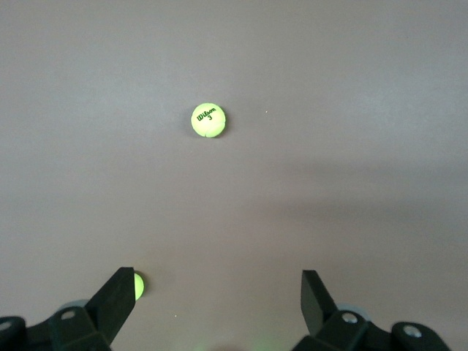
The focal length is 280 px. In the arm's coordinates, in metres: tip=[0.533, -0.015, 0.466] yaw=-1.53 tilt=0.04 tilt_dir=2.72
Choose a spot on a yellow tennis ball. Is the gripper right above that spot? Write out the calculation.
Yellow tennis ball: at (208, 117)
Going straight down, the gripper lands at: (236, 179)
Error right in the picture ≈ -0.049 m
Error up in the picture ≈ 0.131 m
Picture right, in the arm's axes = (cos(yaw), sin(yaw)) = (cos(-1.53), sin(-1.53)) = (0.041, -0.999)
Picture up, in the arm's axes = (-sin(yaw), cos(yaw)) = (0.999, 0.041)
Move = error right × picture right + error up × picture up = -0.049 × (0.041, -0.999) + 0.131 × (0.999, 0.041) = (0.129, 0.054) m
Target = tip + move = (0.533, -0.015) + (0.129, 0.054) = (0.662, 0.039) m
Distance to move = √(0.129² + 0.054²) = 0.140 m
Lined up (within 0.02 m)? 0.140 ≥ 0.02, so no
